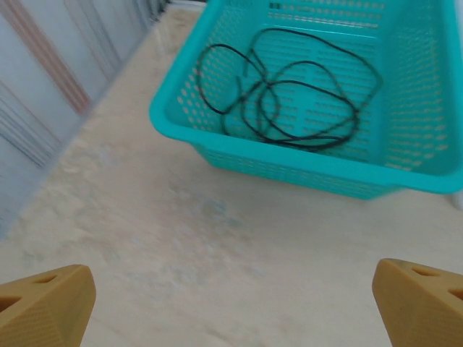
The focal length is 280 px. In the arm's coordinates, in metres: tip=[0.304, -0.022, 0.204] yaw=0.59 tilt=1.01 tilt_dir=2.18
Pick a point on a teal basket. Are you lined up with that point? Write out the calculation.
Teal basket: pixel (407, 144)
Where the gripper would land if lowered straight down: (236, 319)
Gap right in the picture ≈ 0.172 m
Gap up in the picture ≈ 0.152 m
Picture right, in the arm's axes = (cos(yaw), sin(yaw)) = (cos(0.59), sin(0.59)) = (0.831, 0.556)
Picture up, in the arm's axes = (-sin(yaw), cos(yaw)) = (-0.556, 0.831)
Move = gap right · picture right + gap up · picture up = 0.172 · (0.831, 0.556) + 0.152 · (-0.556, 0.831) = (0.058, 0.222) m
New position = tip + move = (0.304, -0.022) + (0.058, 0.222) = (0.362, 0.200) m
Length of the move = √(0.058² + 0.222²) = 0.229 m
Lined up (within 0.02 m)? 0.229 ≥ 0.02, so no
